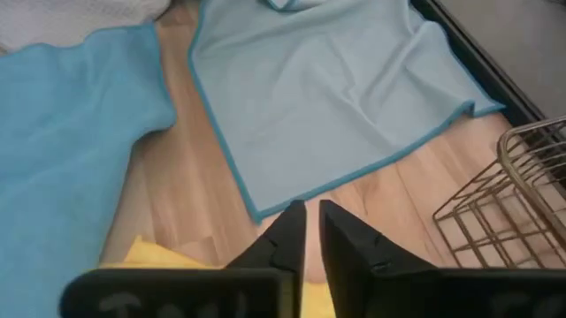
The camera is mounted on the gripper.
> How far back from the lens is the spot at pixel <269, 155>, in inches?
Somewhere near 10.9 in.
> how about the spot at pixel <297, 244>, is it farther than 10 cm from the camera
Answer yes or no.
no
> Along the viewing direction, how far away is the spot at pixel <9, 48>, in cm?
29.8 cm or so.
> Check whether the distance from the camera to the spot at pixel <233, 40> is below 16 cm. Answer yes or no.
no
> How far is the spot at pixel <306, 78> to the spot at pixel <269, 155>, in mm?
Approximately 111 mm.
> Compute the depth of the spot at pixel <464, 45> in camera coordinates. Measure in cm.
About 36.8 cm from the camera.
